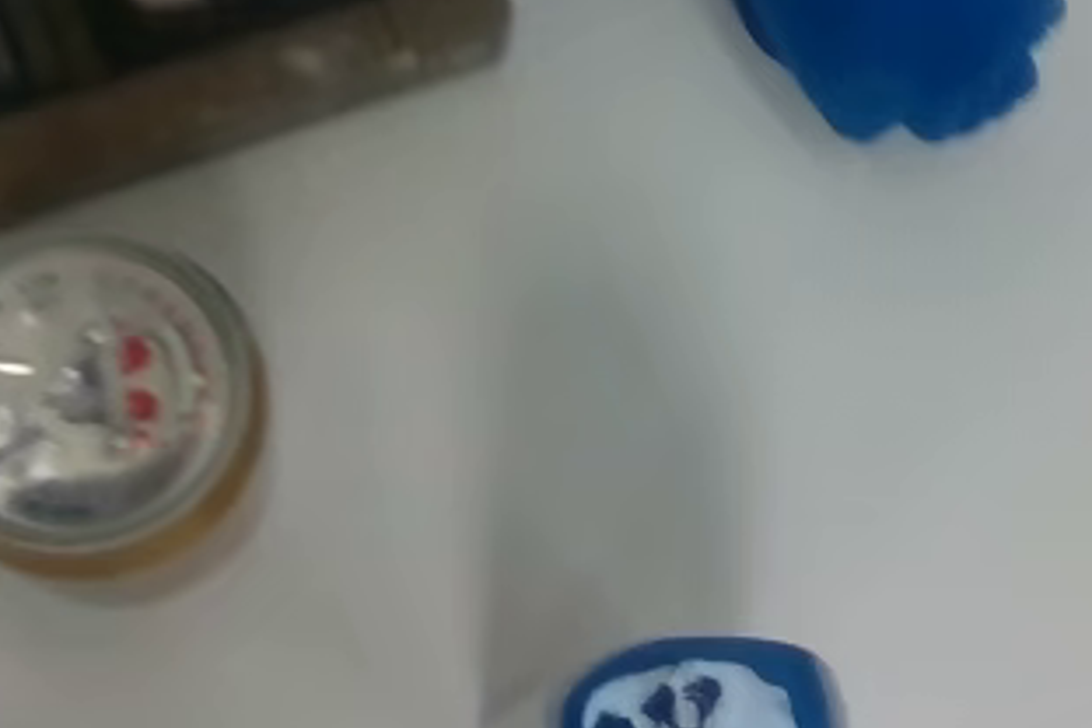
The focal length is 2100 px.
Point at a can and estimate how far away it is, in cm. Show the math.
Location: (82, 386)
Edge pixels: (85, 239), (85, 575)
Size in the image = 575 - 239 = 336 px
Physical size ≈ 6.2 cm
Depth = focal length * physical size / size in the image = 2100 * 6.2 / 336 = 38.8 cm
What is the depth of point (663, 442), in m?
0.497
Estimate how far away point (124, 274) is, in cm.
39.9
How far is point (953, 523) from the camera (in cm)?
50.6
